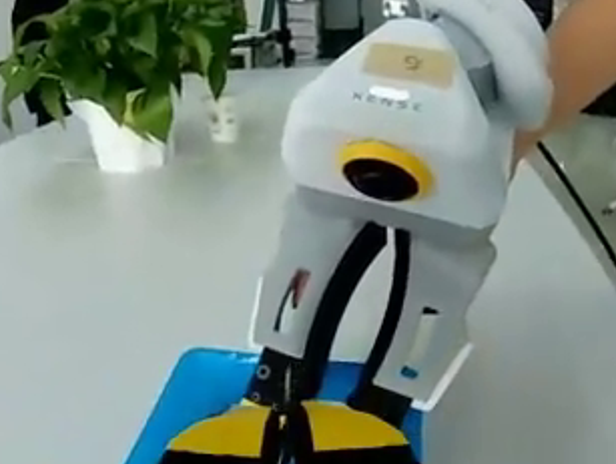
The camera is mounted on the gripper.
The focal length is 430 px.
Out of the spot at x=243, y=334 and the spot at x=512, y=386, closest to the camera is the spot at x=512, y=386.
The scene depth at the spot at x=69, y=376 is 9.9 in.
In camera coordinates, the spot at x=295, y=272 has a depth of 6.5 in.
With the spot at x=366, y=448 set to zero depth, the spot at x=53, y=248 sits at 12.8 in.
In camera coordinates, the spot at x=540, y=227 has a depth of 16.4 in.
Going straight from the spot at x=69, y=376 to the spot at x=295, y=272 covers 8.0 in.
distance from the spot at x=512, y=386 to the spot at x=366, y=448 is roughly 8.0 in
The spot at x=243, y=334 and the spot at x=53, y=248 sit about 10.5 in from each other.
